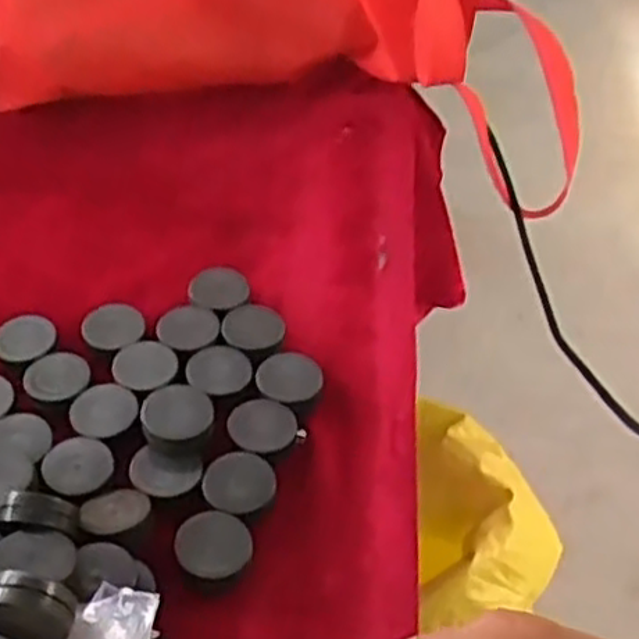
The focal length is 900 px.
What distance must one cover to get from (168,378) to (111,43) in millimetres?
260

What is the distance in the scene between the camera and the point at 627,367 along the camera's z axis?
141.4cm

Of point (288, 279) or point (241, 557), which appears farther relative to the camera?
point (288, 279)

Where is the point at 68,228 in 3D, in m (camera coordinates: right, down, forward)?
(-0.147, -0.053, 0.526)

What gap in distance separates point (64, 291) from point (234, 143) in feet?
0.513

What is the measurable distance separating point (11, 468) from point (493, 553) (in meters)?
0.341

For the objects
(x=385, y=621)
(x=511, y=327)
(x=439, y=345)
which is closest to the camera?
(x=385, y=621)

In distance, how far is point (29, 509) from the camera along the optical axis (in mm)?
358

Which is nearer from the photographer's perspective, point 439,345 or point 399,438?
point 399,438

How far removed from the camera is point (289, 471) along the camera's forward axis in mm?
418

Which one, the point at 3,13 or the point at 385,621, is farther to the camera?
the point at 3,13

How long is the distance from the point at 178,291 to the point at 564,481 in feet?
2.822

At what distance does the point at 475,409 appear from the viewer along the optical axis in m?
1.261

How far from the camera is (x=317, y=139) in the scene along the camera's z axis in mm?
594

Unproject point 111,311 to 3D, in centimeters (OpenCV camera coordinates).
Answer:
(-10.9, -0.4, 47.1)

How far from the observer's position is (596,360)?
1407 millimetres

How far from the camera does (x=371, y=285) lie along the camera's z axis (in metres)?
0.514

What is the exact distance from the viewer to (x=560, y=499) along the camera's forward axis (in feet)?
3.913

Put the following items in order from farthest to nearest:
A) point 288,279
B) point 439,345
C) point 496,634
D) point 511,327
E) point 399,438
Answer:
point 511,327
point 439,345
point 288,279
point 399,438
point 496,634

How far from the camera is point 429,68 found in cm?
58.5

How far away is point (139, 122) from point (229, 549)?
31.5 cm

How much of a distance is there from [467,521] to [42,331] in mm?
364

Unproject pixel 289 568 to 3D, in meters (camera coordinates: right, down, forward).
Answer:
(-0.013, 0.106, 0.381)
